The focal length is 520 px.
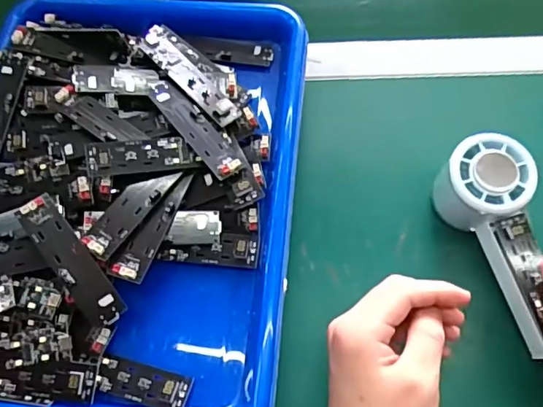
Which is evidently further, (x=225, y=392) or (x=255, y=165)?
(x=255, y=165)

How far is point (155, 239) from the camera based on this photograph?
351mm

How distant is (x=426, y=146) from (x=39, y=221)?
0.308m

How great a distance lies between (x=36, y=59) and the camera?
406 millimetres

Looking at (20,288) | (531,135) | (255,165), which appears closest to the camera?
(20,288)

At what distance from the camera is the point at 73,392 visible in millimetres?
316

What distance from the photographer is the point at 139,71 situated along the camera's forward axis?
40.4 cm

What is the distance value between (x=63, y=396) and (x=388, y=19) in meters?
0.960

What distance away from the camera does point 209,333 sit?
348 millimetres

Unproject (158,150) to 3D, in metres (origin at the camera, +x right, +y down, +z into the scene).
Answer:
(-0.080, -0.037, 0.370)

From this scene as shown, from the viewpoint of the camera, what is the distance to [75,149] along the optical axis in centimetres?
36.6

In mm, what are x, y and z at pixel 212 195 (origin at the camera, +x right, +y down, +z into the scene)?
(-42, -6, 376)

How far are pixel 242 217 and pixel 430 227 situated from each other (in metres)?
0.147

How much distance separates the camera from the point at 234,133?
1.290 ft

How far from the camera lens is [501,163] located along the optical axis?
357 mm

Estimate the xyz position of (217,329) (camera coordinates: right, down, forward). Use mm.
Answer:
(-36, 84, 350)

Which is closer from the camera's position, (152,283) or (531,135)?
(152,283)

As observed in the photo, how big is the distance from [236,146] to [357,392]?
19.0 centimetres

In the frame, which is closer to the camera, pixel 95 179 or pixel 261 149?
pixel 95 179

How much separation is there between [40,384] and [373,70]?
36.4cm

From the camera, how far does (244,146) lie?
1.281ft

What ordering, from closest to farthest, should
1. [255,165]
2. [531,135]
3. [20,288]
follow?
[20,288] < [255,165] < [531,135]

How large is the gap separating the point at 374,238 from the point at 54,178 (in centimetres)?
23.7
